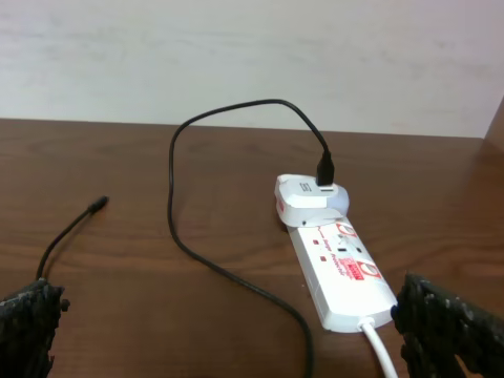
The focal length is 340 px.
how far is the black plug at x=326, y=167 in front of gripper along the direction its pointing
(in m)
0.247 m
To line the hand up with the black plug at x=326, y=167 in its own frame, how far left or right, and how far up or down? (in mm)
105 mm right; 52 mm down
